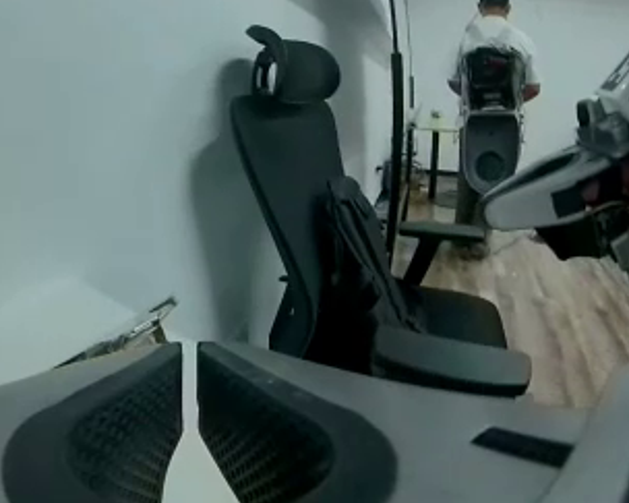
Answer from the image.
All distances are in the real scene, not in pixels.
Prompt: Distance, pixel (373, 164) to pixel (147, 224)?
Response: 2.667 meters

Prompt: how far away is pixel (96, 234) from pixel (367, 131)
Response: 2.350 meters

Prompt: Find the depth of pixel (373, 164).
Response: 2.921 meters

